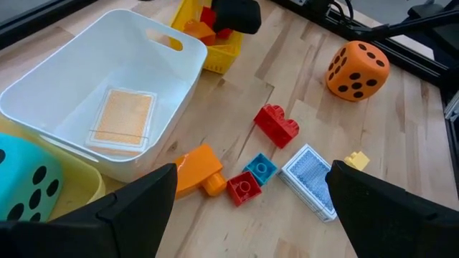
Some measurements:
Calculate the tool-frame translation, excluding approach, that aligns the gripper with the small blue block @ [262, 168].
Right: 2.9 centimeters and down: 9.4 centimeters
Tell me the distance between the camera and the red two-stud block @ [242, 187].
29.0 centimeters
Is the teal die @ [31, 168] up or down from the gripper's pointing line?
Down
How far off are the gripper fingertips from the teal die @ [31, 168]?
19.5 centimeters
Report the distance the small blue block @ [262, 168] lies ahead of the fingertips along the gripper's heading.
17.4 centimeters
